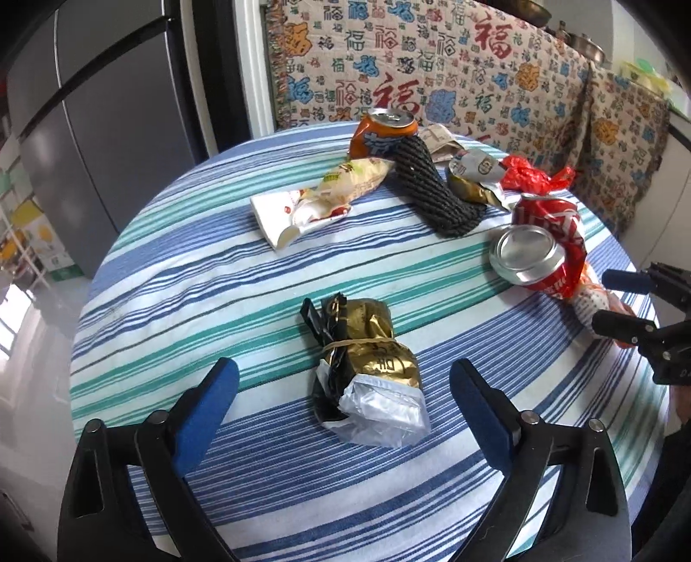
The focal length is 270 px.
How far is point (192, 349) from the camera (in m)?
0.146
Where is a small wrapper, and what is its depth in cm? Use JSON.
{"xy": [368, 397], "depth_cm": 9.8}
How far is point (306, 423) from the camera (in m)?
0.122
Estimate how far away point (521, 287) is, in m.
0.178
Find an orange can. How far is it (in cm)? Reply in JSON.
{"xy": [378, 135], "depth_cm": 23.6}
